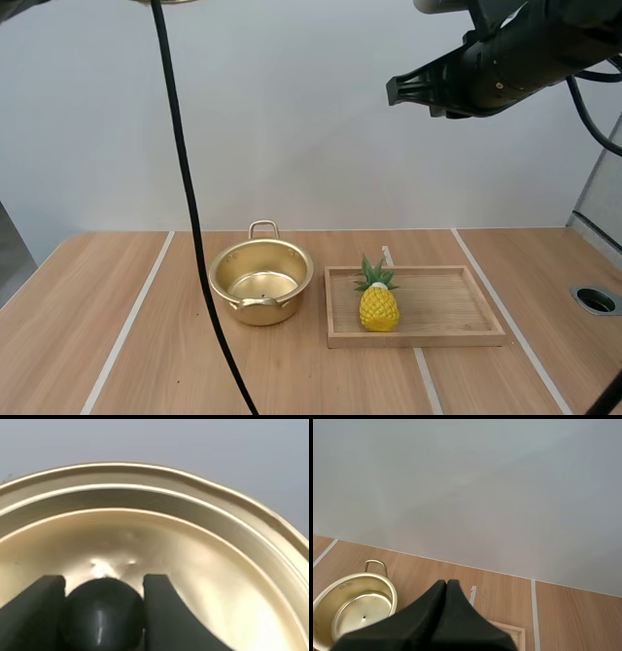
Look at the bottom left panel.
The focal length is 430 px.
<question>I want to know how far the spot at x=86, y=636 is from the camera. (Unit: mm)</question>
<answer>Approximately 108 millimetres.</answer>
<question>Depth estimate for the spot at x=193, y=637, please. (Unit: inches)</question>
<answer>Approximately 3.3 inches.</answer>
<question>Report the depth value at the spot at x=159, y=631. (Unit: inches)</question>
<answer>Approximately 3.5 inches.</answer>
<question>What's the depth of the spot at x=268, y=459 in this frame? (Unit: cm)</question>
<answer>Approximately 23.2 centimetres.</answer>
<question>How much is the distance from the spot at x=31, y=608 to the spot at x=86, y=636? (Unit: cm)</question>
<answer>Approximately 1.7 centimetres.</answer>
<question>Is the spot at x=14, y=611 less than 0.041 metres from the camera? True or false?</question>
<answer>False.</answer>
